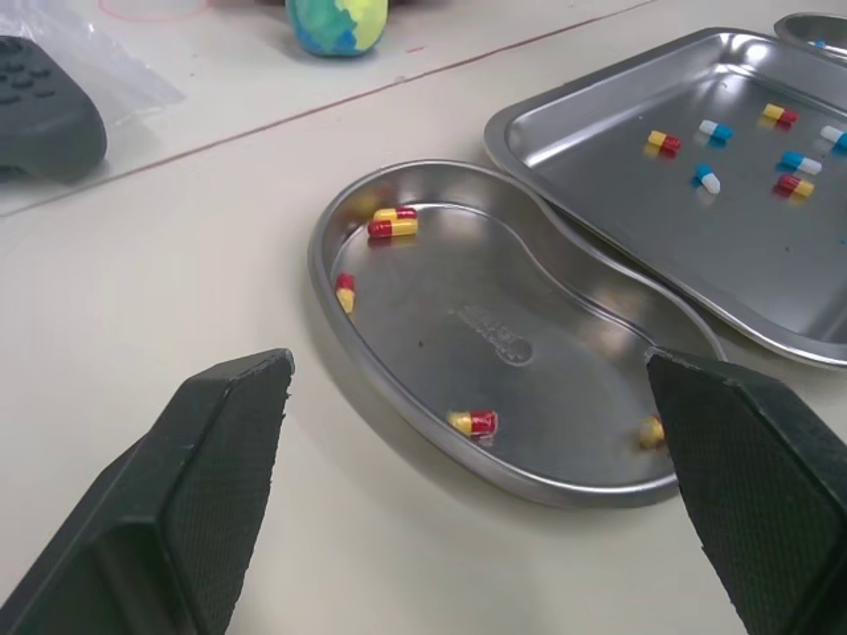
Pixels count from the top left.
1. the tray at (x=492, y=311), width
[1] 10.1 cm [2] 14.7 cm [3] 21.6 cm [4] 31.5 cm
[2] 14.7 cm
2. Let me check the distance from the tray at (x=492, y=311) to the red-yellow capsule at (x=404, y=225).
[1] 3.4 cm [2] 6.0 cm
[2] 6.0 cm
